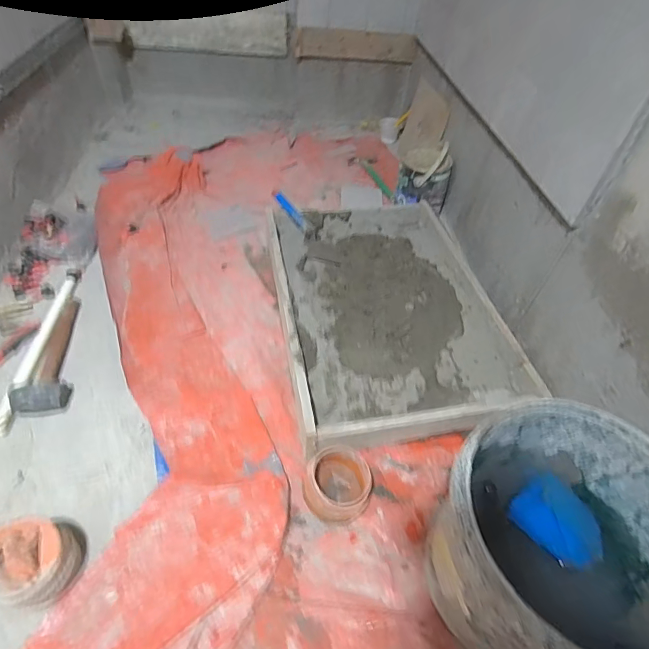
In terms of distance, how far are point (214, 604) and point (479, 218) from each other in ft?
3.568

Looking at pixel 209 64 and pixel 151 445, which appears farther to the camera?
pixel 209 64

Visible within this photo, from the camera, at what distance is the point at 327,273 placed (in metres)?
1.185

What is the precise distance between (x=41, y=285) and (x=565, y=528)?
127.9 centimetres

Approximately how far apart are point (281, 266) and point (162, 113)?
1.256 meters

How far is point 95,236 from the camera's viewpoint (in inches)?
47.27

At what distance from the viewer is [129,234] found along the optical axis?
4.207ft

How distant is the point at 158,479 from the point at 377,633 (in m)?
0.467

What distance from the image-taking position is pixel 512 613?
17.40 inches

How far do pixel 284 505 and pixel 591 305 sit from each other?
2.187 ft

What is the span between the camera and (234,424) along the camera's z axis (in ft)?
2.914

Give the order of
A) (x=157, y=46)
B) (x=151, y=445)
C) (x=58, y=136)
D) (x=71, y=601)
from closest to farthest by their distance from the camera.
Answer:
(x=71, y=601) → (x=151, y=445) → (x=58, y=136) → (x=157, y=46)

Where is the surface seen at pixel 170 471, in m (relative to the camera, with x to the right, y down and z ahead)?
(-0.299, 0.285, 0.818)

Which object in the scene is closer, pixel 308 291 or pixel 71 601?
pixel 71 601

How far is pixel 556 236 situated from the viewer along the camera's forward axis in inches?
33.87

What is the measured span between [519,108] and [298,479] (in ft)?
3.098

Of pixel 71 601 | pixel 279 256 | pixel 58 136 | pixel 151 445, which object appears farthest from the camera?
pixel 58 136

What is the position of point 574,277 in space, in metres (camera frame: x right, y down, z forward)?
(0.486, -0.092, 0.820)

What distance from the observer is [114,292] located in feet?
3.651

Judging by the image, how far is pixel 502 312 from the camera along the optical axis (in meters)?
1.063

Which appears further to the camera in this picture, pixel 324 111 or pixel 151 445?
pixel 324 111

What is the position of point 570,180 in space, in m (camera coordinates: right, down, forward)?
(0.475, -0.278, 0.814)

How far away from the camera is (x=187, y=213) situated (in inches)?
53.84
